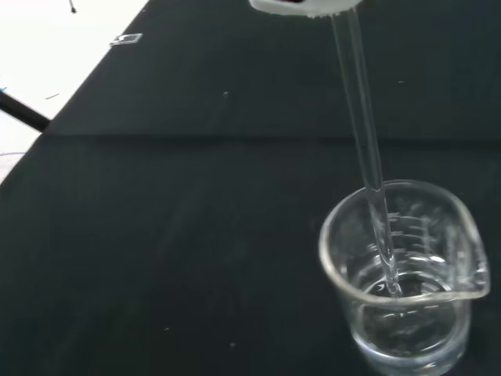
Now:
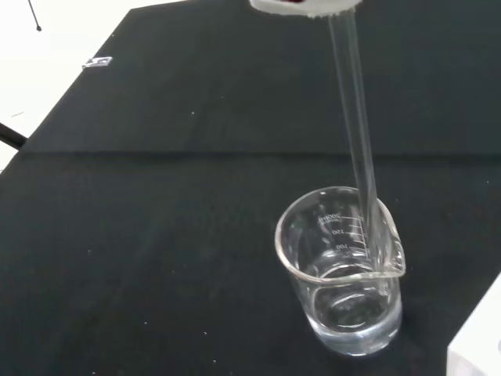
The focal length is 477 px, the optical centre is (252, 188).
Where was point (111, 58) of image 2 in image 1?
[141, 34]
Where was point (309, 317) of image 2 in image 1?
[356, 335]
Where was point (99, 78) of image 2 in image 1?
[127, 56]
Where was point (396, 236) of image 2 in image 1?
[476, 242]
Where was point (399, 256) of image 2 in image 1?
[481, 269]
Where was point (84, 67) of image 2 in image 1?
[112, 45]
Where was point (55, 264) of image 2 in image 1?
[72, 256]
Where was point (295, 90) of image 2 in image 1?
[339, 68]
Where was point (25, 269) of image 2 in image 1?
[41, 261]
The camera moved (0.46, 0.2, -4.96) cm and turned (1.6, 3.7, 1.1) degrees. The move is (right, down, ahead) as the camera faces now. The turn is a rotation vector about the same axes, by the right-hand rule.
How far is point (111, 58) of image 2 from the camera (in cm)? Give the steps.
Same point in image 1: (141, 34)
Lens distortion: small
With the camera's turn undone = (141, 34) rotated by (-1.6, -3.7, -1.1) degrees = (106, 49)
Disparity in y = 49 - 58 = -9 px, too small to triangulate
Depth ≈ 70.0 cm
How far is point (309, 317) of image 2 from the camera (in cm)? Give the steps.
Same point in image 1: (356, 335)
Lens distortion: small
With the camera's turn undone = (356, 335) rotated by (-1.6, -3.7, -1.1) degrees = (328, 346)
Disparity in y = 346 - 317 = 29 px
Pixels from centre = 346 - 188 = 158 px
Depth = (focal length × move down - pixels from centre × move ahead) / disparity = (477 × 0.2 - 158 × (-4.96)) / 29 = (95.4 - (-783.68)) / 29 = 879.08 / 29 = 30.3 cm
